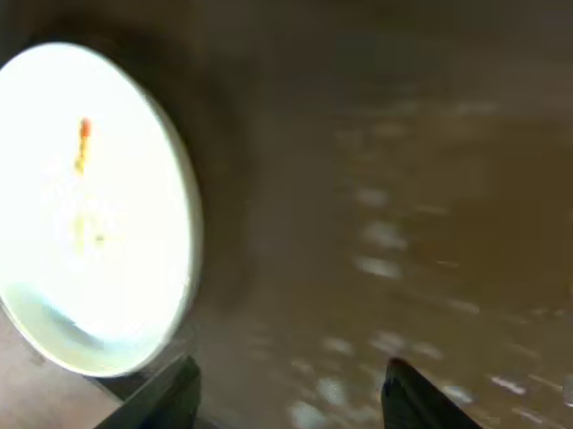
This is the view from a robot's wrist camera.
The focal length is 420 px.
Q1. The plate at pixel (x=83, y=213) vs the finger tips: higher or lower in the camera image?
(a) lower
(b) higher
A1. (b) higher

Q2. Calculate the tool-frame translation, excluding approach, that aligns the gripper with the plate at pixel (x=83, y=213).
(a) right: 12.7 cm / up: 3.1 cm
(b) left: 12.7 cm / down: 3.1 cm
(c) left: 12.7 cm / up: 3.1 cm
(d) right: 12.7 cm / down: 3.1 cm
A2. (b) left: 12.7 cm / down: 3.1 cm

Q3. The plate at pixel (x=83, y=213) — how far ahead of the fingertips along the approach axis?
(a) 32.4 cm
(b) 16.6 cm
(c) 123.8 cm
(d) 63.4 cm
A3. (b) 16.6 cm

